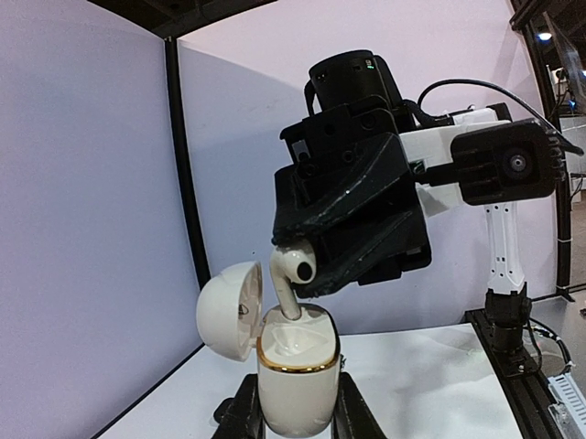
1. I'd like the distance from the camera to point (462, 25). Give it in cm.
about 59.4 centimeters
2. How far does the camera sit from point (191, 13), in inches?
about 82.4 inches
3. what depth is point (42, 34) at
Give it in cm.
about 41.4 centimeters
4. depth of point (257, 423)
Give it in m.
about 0.078 meters
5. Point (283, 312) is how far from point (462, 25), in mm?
about 848 millimeters
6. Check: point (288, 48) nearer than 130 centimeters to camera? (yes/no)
yes
